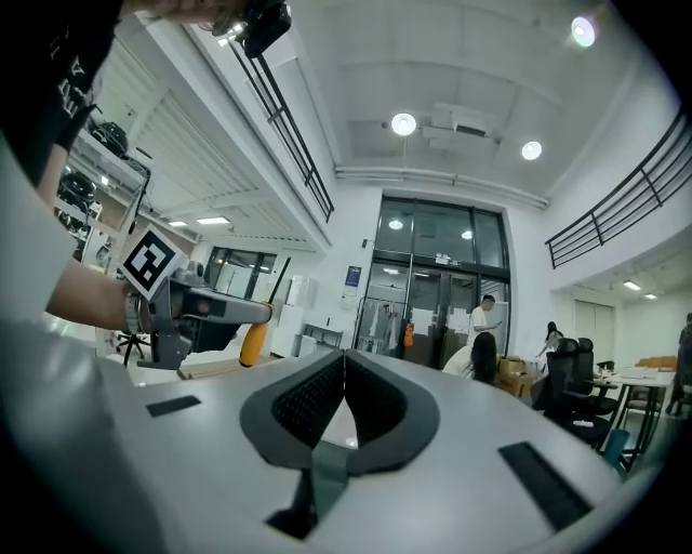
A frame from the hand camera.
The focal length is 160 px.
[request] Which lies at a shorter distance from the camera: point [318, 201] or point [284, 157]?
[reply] point [284, 157]
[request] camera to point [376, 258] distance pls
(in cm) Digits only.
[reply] 376
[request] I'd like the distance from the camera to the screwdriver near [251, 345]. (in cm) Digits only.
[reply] 20
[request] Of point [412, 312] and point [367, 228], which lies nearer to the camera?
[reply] point [412, 312]
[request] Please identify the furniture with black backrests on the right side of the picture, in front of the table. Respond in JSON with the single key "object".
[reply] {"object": "office chairs"}
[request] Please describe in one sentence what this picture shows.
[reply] A fisheye view from a gripper shows a bright, high-ceilinged white workspace with several people, office chairs, a large glass entrance, and a second gripper device at the left holding a tool.
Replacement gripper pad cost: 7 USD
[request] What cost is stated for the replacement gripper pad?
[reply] The stated cost of the replacement gripper pad is 7 USD.
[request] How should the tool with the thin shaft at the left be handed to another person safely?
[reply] It should be passed handle first, with the thin shaft pointed away from both people.
